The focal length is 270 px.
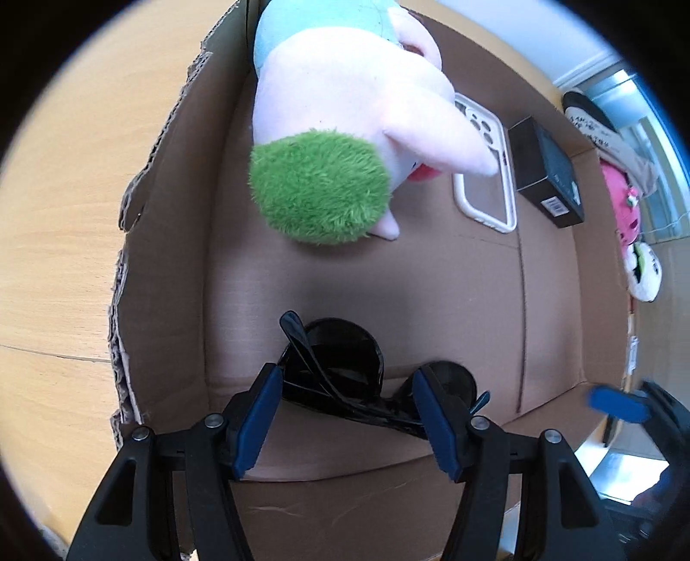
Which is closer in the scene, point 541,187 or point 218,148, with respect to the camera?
point 218,148

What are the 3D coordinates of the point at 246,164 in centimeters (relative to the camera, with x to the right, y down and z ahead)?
(-6.9, -8.9, 15.4)

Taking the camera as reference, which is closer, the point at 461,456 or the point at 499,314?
the point at 461,456

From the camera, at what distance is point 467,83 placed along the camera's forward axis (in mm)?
181

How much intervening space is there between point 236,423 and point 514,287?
0.814 feet

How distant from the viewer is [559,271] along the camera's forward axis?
0.250 metres

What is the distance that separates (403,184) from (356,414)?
0.164 m

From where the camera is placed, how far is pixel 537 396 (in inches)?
8.86

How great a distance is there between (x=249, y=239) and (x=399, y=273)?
10.2cm

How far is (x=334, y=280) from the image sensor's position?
0.544 feet

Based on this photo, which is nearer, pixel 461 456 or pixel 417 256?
pixel 461 456

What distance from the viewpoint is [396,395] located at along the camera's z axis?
17.2 cm

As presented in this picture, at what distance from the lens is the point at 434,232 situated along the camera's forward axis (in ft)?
0.631

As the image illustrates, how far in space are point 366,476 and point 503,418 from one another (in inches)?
5.65

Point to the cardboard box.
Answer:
(173, 241)

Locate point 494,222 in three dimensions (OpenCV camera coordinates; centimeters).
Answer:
(13.1, -6.6, 20.6)

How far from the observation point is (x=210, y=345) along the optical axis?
5.52 inches

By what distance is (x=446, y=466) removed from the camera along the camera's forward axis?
0.065m
